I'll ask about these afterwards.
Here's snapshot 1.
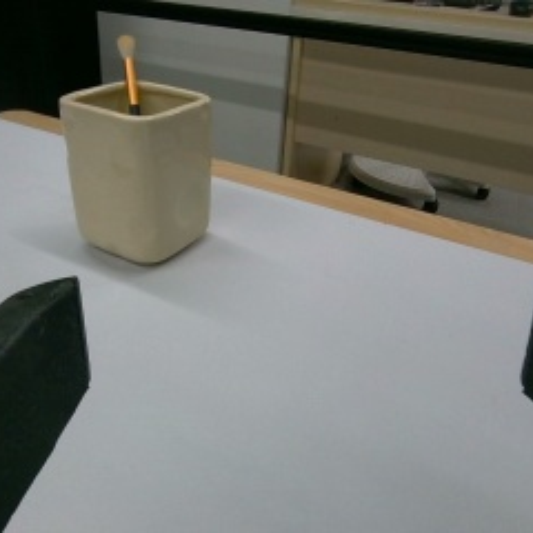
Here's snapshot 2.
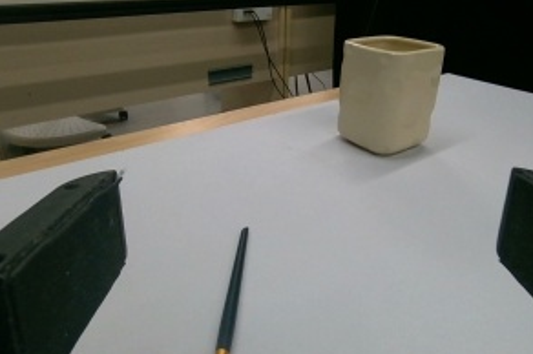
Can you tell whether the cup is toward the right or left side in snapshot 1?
Left
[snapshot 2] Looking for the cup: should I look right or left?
Right
